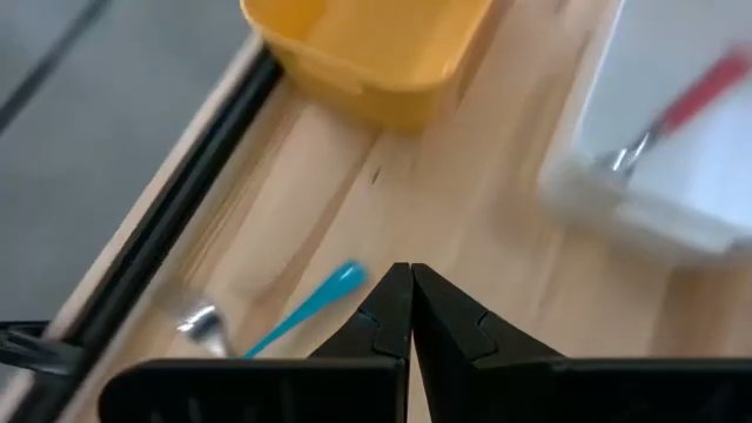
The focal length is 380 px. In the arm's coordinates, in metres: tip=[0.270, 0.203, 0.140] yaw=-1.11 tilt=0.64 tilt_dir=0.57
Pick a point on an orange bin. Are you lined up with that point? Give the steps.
Orange bin: at (369, 52)
Going straight down, the gripper lands at: (413, 307)
Gap right in the picture ≈ -0.029 m
Gap up in the picture ≈ 0.187 m
Picture right, in the arm's axes = (cos(yaw), sin(yaw)) = (cos(-1.11), sin(-1.11)) = (0.445, -0.896)
Picture up, in the arm's axes = (-sin(yaw), cos(yaw)) = (0.896, 0.445)
Move = gap right · picture right + gap up · picture up = -0.029 · (0.445, -0.896) + 0.187 · (0.896, 0.445) = (0.155, 0.109) m
Target = tip + move = (0.270, 0.203) + (0.155, 0.109) = (0.425, 0.312) m
Distance to move = √(0.155² + 0.109²) = 0.189 m
Lined up (within 0.02 m)? 0.189 ≥ 0.02, so no
